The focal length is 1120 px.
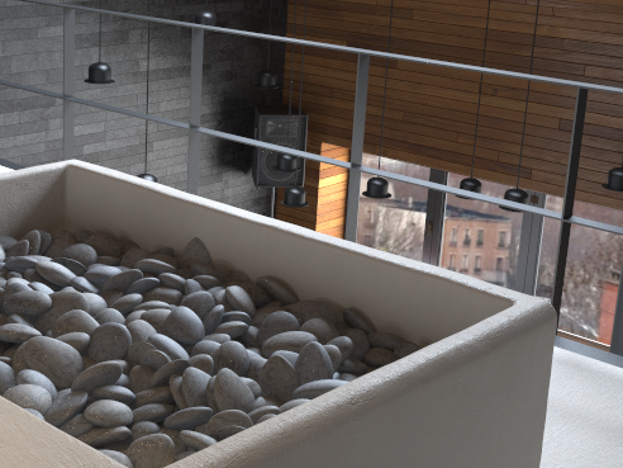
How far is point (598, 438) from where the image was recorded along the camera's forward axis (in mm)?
3445

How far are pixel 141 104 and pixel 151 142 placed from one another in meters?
0.37

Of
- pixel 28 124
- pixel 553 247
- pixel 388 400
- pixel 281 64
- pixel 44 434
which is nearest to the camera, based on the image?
pixel 44 434

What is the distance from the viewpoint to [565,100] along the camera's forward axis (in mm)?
9019

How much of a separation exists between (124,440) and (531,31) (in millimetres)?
7236

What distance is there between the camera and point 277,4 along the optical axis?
10427mm

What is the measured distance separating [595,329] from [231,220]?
6.98 meters

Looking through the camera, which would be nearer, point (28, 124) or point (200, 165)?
point (28, 124)

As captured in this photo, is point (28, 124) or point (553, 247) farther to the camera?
point (553, 247)

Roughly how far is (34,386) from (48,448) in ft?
1.93

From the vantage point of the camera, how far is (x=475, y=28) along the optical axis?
9373mm

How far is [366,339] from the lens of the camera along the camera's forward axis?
3.01 m

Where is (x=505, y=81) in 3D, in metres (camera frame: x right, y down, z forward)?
(1.56, -1.24, 9.31)

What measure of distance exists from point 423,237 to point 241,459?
8798mm

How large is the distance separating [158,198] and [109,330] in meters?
0.85

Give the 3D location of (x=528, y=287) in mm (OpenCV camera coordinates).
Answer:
(1869, 456, 10084)

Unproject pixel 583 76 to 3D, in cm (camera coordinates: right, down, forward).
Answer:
(207, -121, 889)

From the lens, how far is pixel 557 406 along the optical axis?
143 inches

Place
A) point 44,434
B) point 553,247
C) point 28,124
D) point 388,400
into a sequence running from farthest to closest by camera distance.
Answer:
point 553,247 > point 28,124 > point 388,400 > point 44,434

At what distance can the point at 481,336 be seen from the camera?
2.59 metres

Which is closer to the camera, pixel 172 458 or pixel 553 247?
pixel 172 458

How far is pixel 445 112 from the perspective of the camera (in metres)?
9.72

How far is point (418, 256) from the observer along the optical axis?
35.3 ft
